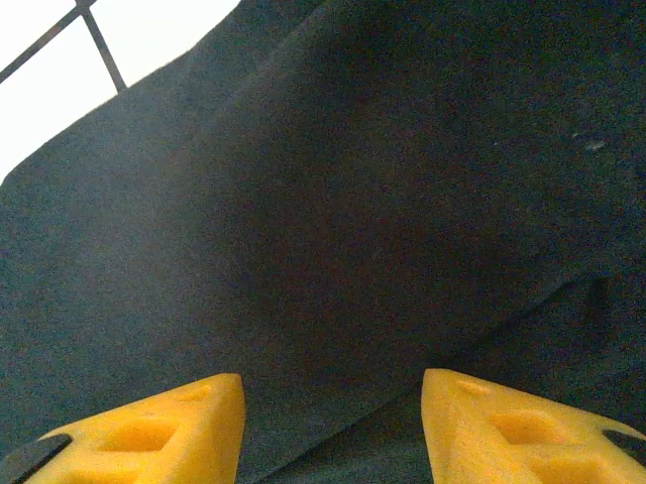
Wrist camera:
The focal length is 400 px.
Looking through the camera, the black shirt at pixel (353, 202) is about 100 millimetres away.
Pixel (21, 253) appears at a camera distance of 136 millimetres.
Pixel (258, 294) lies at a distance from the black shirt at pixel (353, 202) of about 36 millimetres.
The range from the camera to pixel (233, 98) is 113 millimetres.
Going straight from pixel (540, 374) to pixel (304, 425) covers 60 millimetres.
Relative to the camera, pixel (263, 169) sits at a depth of 107 millimetres.
